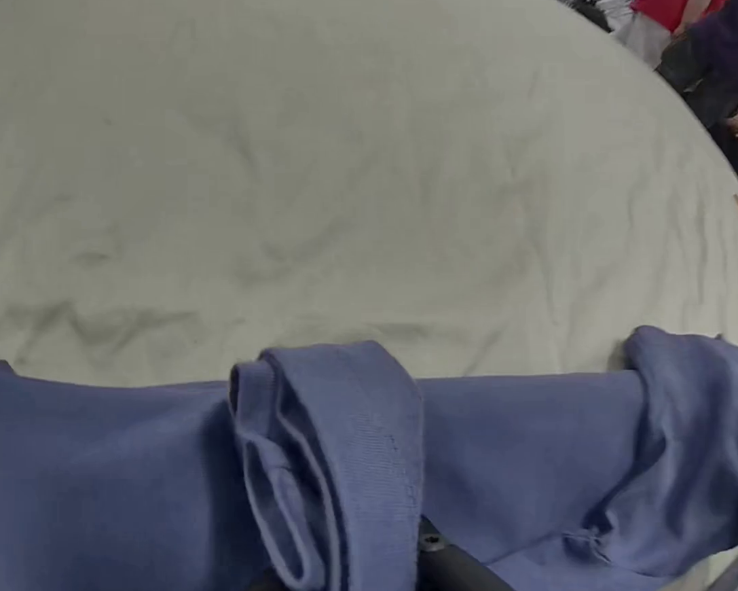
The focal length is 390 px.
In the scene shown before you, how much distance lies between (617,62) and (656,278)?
0.667 metres

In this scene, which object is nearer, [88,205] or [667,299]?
[88,205]

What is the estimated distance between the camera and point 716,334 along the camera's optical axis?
26.9cm

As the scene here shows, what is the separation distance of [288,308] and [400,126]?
139 mm

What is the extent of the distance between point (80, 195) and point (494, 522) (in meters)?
0.204

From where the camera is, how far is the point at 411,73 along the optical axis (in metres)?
0.255

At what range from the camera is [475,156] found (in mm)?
231

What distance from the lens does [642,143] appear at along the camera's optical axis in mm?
392

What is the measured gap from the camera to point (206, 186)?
15.9 centimetres

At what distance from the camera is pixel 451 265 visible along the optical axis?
0.183 meters

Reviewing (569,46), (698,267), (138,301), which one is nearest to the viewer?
(138,301)

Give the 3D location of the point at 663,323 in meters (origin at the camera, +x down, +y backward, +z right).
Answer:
(0.014, -0.234, 0.222)

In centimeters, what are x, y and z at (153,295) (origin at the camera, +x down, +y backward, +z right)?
(-0.2, -13.0, -8.0)

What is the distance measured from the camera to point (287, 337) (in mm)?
141

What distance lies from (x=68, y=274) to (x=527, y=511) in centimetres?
18.6

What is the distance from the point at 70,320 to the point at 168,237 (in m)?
0.051

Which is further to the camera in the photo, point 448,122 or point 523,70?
point 523,70

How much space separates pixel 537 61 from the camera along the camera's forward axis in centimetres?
37.4

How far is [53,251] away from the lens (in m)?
0.123

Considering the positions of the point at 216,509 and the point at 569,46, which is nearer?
the point at 216,509

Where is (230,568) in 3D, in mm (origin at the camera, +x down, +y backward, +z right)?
(66, -74, -35)

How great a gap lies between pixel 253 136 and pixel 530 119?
22.8cm

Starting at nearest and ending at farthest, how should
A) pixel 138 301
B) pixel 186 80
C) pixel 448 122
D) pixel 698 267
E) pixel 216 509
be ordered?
pixel 216 509 → pixel 138 301 → pixel 186 80 → pixel 448 122 → pixel 698 267
